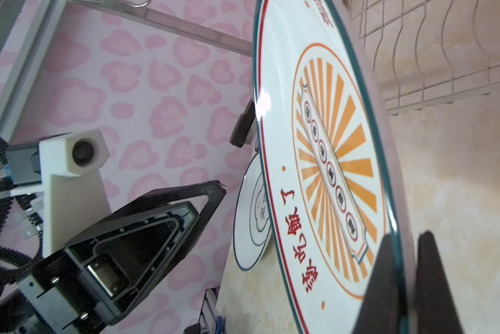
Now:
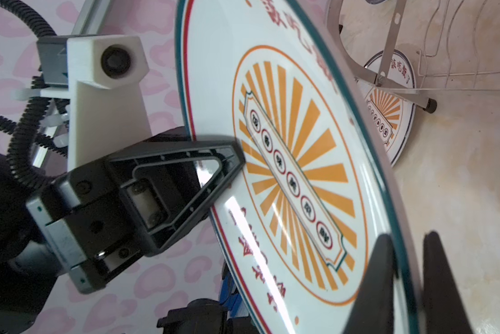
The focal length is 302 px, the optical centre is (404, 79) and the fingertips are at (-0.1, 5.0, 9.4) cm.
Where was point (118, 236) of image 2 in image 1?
[79, 313]
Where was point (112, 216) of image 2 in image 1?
[73, 295]
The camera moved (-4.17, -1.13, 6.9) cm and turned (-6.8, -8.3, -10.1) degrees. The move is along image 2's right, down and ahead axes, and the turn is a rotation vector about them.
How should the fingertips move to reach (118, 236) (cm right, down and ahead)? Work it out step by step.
Match in image 1: (79, 313)
Lens distortion: small, but non-square pixels can throw off triangulation
Depth ≈ 18.7 cm
Right of the camera ≈ -17.8 cm
Down from the camera ≈ 9.1 cm
Offset = (right, down, depth) - fingertips = (-17.8, 9.1, 18.7) - (-0.1, 5.0, 9.4) = (-17.7, 4.1, 9.3) cm
Between the fingers? no
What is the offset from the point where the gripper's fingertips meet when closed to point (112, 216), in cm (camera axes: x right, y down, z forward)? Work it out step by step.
Match in image 1: (73, 295)
Lens distortion: small, but non-square pixels can throw off triangulation
Depth ≈ 18.7 cm
Right of the camera ≈ -18.2 cm
Down from the camera ≈ 7.9 cm
Offset = (right, down, depth) - fingertips = (-18.2, 7.9, 18.7) - (-0.1, 5.0, 9.4) = (-18.1, 2.9, 9.3) cm
Between the fingers? no
